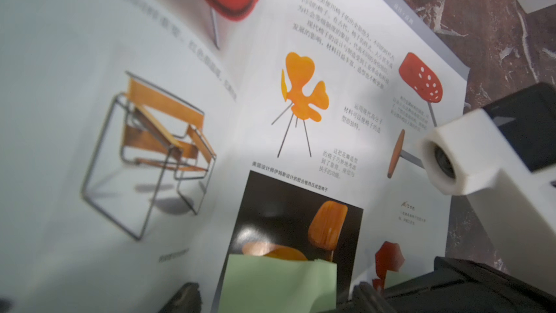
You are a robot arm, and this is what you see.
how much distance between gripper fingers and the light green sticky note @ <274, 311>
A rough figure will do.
~22 millimetres.

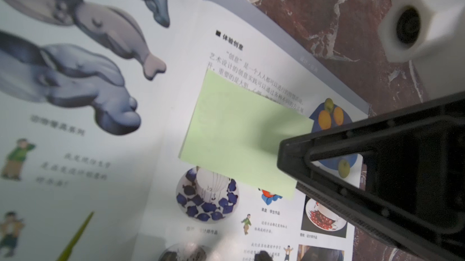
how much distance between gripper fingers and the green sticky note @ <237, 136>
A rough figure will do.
~65 millimetres.

